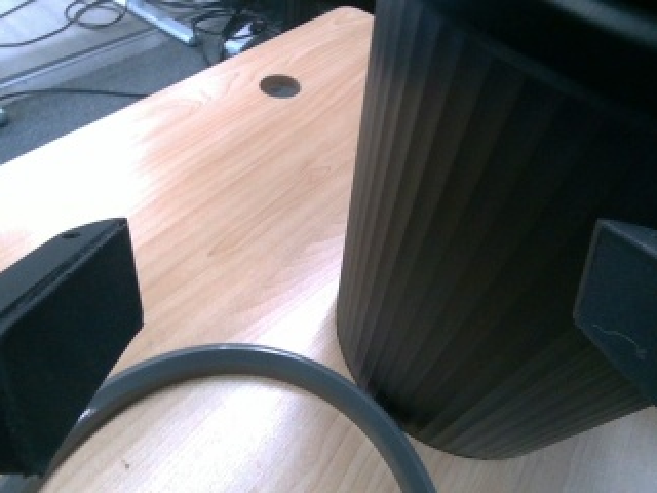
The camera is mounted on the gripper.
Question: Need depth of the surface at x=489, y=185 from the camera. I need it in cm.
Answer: The depth is 13.1 cm.

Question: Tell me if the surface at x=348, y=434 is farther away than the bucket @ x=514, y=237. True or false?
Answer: true

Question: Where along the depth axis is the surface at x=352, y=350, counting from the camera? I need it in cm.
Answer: Its depth is about 29.8 cm.

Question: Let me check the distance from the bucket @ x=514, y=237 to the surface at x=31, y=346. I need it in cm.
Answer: About 12.4 cm apart.

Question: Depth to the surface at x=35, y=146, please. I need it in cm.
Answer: The depth is 131.8 cm.

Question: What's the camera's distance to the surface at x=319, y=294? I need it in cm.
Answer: About 35.6 cm.

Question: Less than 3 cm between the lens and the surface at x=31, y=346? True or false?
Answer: false

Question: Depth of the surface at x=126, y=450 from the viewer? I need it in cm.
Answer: The surface at x=126, y=450 sits about 27.1 cm away.

